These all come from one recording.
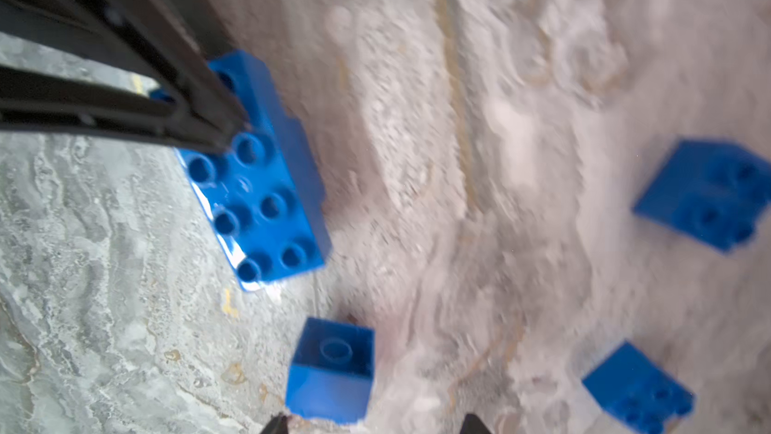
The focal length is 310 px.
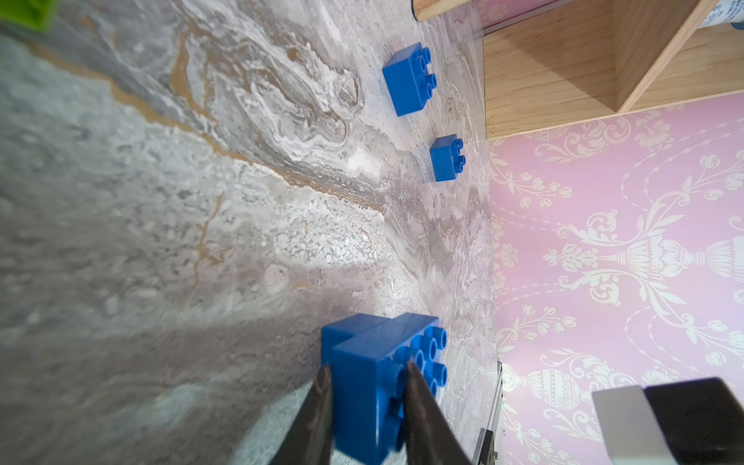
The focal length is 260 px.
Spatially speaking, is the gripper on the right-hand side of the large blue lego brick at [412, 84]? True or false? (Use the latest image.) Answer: false
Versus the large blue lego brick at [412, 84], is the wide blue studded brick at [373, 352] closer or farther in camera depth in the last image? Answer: closer
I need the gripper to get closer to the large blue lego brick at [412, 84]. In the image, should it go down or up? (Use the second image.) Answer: up
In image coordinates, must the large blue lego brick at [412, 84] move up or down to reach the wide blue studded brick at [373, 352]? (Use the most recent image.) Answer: down
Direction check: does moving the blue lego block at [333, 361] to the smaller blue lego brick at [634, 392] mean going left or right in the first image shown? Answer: right
